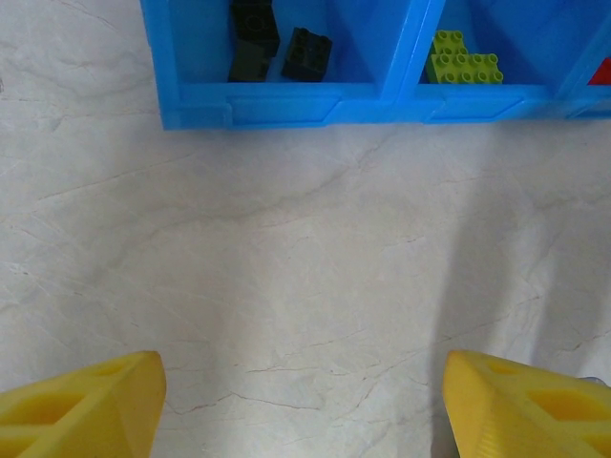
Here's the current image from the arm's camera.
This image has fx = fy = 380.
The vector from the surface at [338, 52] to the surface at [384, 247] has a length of 162 mm.
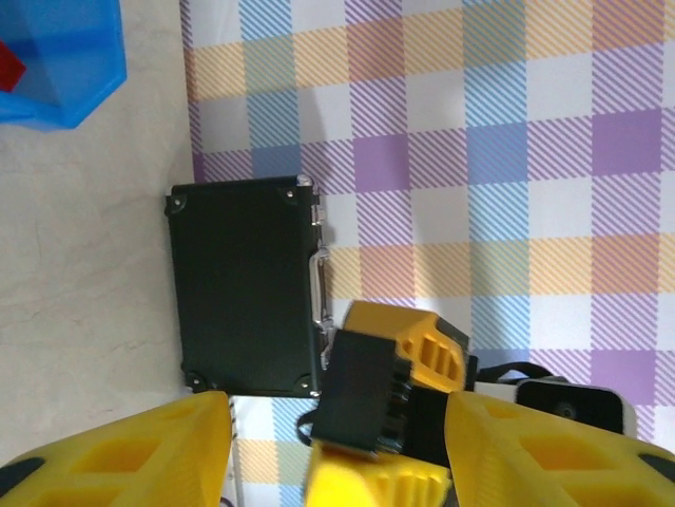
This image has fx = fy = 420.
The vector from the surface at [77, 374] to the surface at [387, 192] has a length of 483 mm.
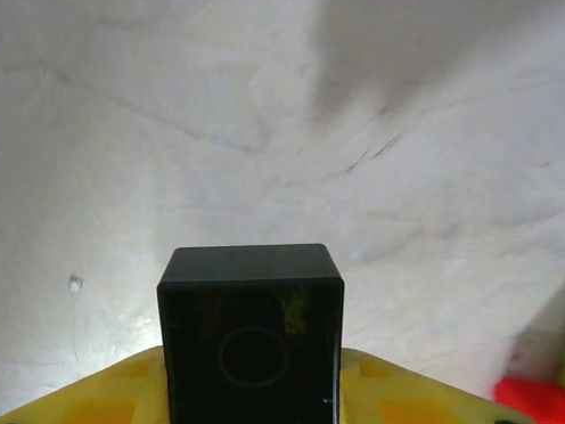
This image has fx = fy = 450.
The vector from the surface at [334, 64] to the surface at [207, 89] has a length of 34 mm.
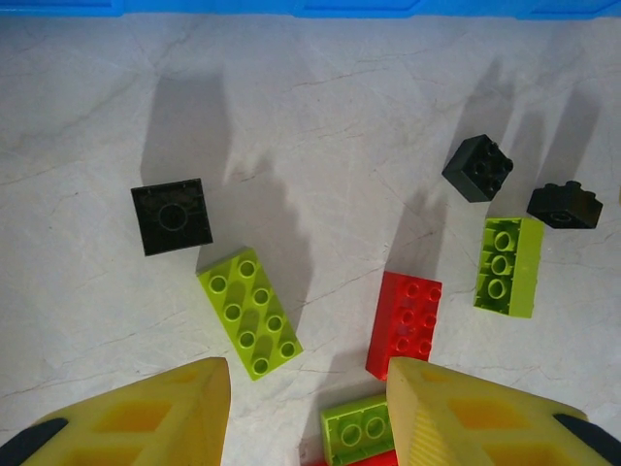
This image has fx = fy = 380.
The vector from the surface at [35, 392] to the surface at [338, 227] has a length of 178 mm.
